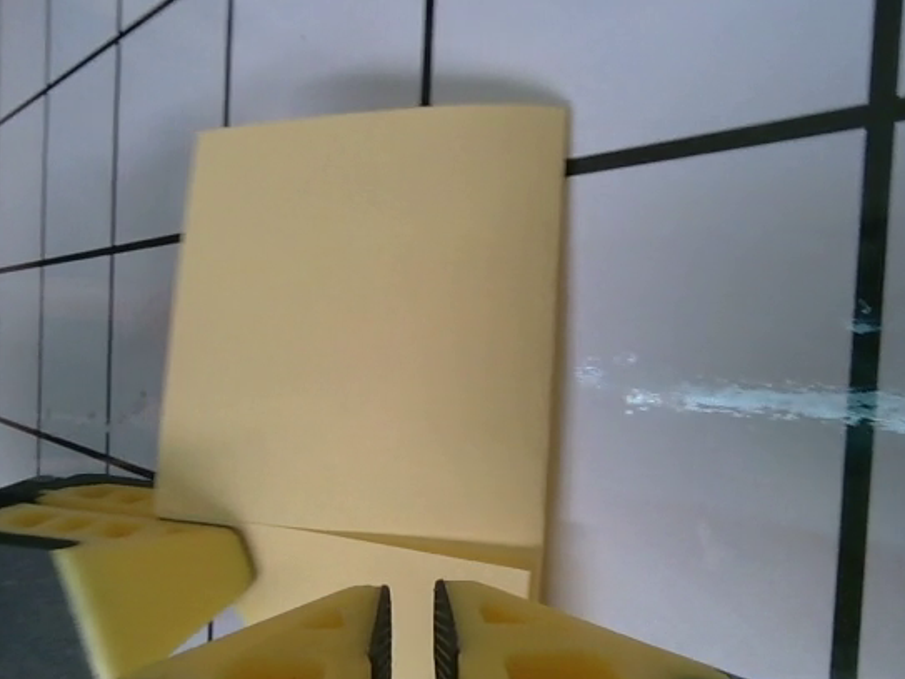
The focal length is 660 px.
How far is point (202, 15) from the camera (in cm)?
25.4
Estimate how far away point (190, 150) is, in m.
0.26
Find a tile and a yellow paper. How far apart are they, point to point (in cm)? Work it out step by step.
Tile: at (612, 42), depth ≈ 13.7 cm
Yellow paper: at (364, 329), depth ≈ 15.4 cm
Difference in the image plane ≈ 7.9 cm
Depth difference = 15.4 − 13.7 = 1.7 cm
Total distance = √(difference in the image plane² + depth difference²) = √(7.9² + 1.7²) = 8.1 cm
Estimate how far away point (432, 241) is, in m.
0.15
